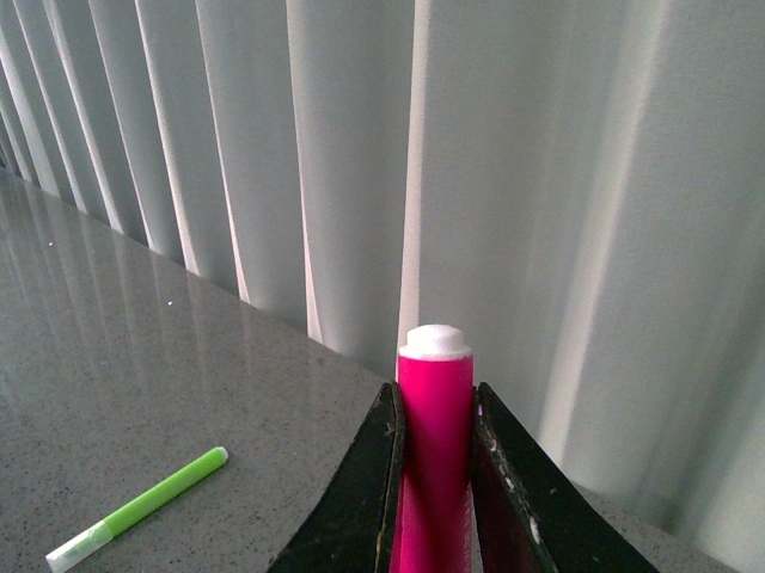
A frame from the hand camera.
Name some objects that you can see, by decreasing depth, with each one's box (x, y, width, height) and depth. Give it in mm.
1. white curtain: [0, 0, 765, 572], 871 mm
2. green marker: [47, 446, 181, 127], 395 mm

